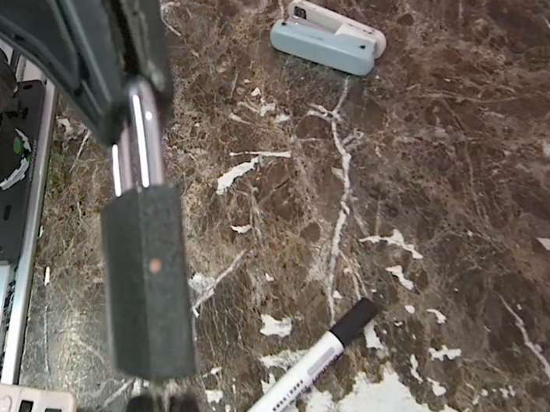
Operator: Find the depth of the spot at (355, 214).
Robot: 46.9 cm.
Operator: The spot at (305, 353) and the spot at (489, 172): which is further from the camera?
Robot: The spot at (489, 172).
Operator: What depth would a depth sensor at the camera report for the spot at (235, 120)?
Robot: 51.1 cm.
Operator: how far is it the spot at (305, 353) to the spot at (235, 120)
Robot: 20.9 cm.
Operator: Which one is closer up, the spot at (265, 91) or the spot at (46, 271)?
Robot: The spot at (46, 271).
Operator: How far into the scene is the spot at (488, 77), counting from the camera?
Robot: 53.0 cm.
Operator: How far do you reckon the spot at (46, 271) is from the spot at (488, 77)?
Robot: 43.7 cm.
